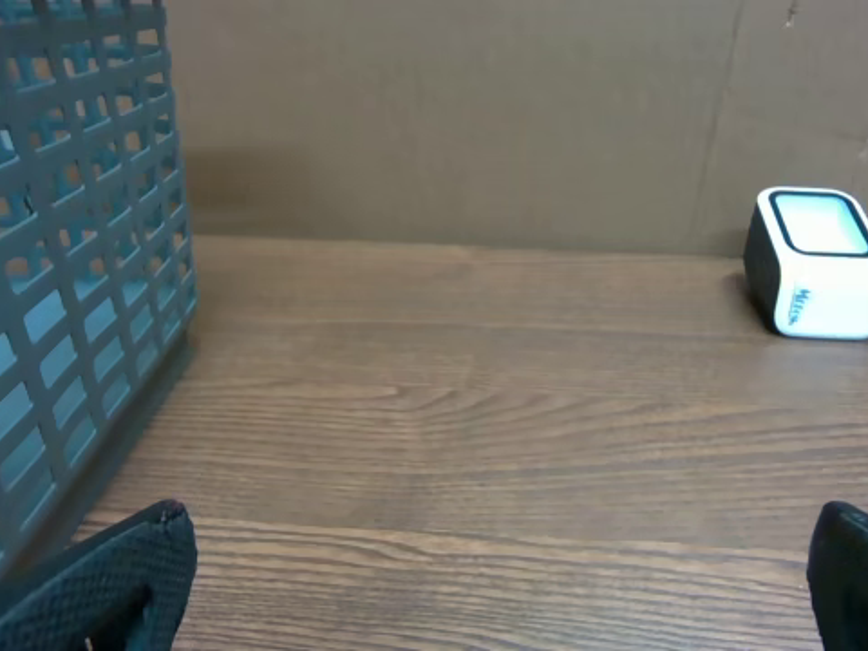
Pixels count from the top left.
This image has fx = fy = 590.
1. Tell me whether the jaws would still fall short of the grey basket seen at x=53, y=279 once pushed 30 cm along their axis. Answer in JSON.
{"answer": false}
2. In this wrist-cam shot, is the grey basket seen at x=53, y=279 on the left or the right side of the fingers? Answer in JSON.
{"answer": "left"}
